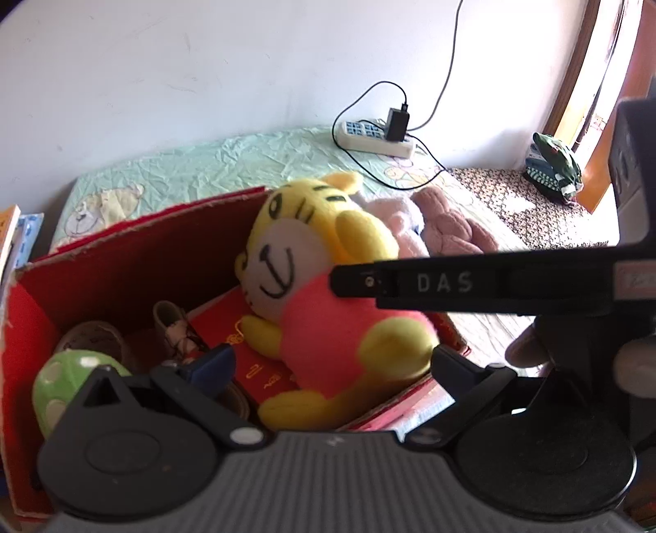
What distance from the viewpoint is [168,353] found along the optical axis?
22.8cm

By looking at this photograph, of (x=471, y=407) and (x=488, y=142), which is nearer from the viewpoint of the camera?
(x=471, y=407)

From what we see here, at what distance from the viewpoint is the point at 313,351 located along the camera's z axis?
16.2 centimetres

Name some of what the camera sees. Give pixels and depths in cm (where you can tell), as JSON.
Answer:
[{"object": "doorway", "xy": [591, 94]}, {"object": "box", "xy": [123, 271], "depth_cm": 20.8}, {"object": "toy", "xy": [328, 304], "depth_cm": 16.5}]

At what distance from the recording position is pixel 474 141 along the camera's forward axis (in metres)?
0.97

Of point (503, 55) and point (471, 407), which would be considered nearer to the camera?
point (471, 407)

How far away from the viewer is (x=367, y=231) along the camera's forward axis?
17.3 centimetres

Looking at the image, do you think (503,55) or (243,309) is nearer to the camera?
(243,309)

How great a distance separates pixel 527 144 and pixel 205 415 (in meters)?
1.53

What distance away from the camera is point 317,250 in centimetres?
17.9

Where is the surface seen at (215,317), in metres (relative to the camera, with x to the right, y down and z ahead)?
(-0.106, 0.039, 0.247)

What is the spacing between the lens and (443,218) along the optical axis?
1.367 feet

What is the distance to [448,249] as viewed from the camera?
0.40 meters

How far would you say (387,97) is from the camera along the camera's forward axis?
0.70 meters

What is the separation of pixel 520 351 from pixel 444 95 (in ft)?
2.90

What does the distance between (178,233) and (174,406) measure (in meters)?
0.18

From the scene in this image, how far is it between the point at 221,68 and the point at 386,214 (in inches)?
17.82

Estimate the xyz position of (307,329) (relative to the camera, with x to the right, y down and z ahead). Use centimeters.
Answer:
(-1.7, 3.2, 16.7)
